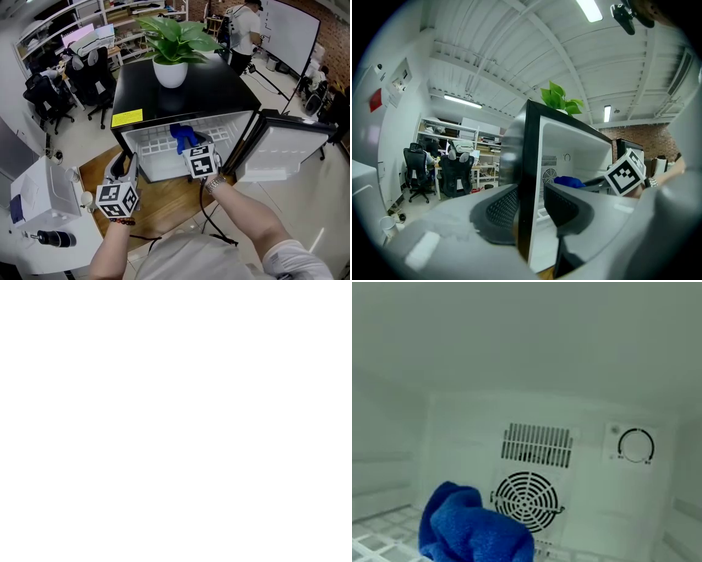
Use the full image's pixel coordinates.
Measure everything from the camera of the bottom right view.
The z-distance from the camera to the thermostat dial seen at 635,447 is 21.1 centimetres.
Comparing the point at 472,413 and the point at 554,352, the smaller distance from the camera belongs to the point at 554,352.
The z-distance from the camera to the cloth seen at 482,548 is 8.2 centimetres.
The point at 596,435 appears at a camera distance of 22.3 centimetres.
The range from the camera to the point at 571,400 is 23.3 centimetres.
